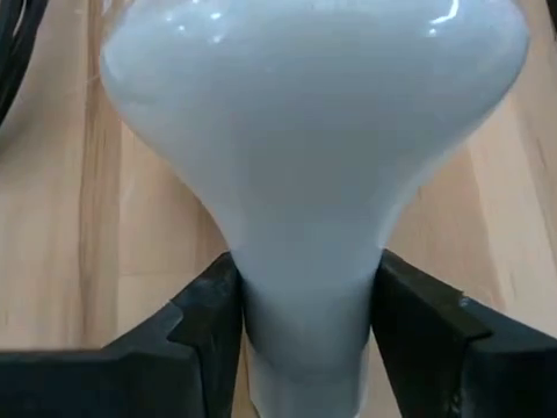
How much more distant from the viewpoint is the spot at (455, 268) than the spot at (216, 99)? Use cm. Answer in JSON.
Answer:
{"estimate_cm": 8.0}
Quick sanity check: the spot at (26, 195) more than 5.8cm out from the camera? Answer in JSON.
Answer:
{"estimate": true}
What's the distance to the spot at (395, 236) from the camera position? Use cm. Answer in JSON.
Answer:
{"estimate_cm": 14.0}
